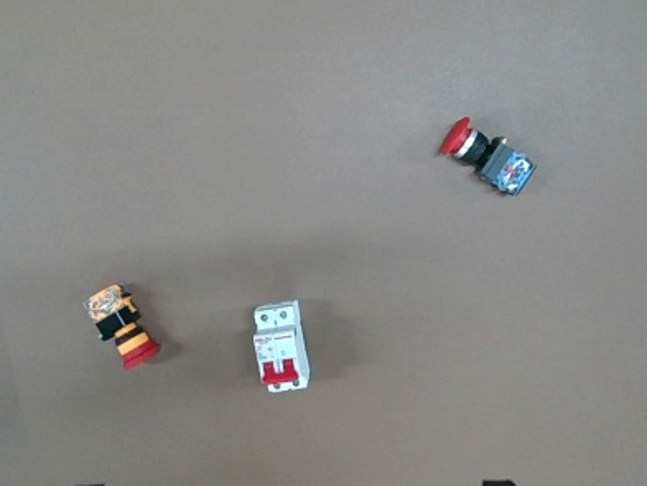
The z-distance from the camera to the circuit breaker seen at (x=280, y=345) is 549 millimeters.
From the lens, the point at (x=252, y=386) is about 623 millimeters away.
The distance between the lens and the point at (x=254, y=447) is 631 millimeters.
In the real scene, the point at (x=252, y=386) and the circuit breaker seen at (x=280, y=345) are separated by 97 millimeters, point to point.
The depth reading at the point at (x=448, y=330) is 605 millimeters.
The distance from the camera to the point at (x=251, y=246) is 606 millimeters.
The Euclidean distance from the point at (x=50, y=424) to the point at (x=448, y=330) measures 409 millimeters.
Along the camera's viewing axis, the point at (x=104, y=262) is 617 millimeters out.
